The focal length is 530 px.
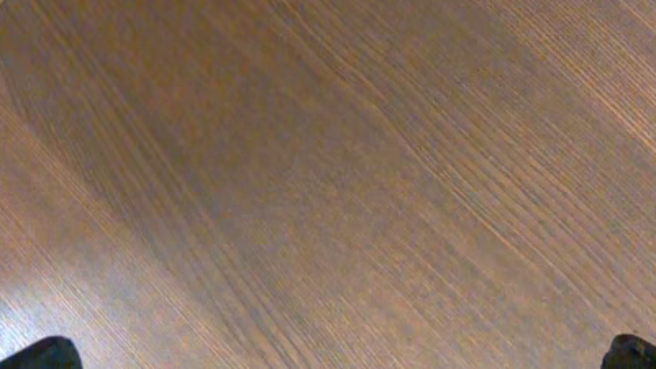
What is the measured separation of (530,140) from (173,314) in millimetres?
269

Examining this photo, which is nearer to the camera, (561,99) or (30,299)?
(561,99)

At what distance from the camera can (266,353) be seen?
361mm

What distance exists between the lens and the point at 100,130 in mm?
388

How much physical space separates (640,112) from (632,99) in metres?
0.010

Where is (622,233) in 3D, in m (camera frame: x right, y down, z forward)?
(0.190, 0.032, 0.335)

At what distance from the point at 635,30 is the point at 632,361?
0.329m

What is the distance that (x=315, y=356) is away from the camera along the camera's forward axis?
35.6cm

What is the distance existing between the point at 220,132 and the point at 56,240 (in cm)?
14.1

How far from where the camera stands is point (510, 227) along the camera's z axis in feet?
1.132

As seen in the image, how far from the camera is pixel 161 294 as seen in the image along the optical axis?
37.3 cm

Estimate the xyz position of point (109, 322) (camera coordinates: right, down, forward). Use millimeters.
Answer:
(-152, 96, 377)

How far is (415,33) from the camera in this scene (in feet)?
1.188

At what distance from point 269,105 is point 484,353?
0.219 m

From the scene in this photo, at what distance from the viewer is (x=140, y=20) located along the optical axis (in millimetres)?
390

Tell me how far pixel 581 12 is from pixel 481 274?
18.8 cm

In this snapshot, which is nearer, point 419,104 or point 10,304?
point 419,104

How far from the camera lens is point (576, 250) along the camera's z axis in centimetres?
33.8

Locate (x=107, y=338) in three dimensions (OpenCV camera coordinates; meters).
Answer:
(-0.153, 0.107, 0.376)

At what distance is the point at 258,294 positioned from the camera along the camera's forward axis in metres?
0.364
